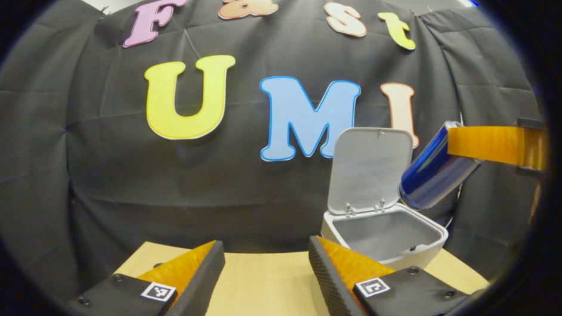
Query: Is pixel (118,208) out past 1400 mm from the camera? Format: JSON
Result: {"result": false}
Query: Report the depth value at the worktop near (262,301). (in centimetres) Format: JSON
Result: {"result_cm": 37.3}
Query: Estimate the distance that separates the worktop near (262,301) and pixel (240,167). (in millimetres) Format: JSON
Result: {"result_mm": 499}
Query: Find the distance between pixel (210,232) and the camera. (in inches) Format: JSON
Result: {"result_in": 26.1}
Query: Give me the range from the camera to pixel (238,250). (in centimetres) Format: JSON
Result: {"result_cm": 68.0}
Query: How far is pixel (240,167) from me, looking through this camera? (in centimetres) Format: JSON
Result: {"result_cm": 65.3}
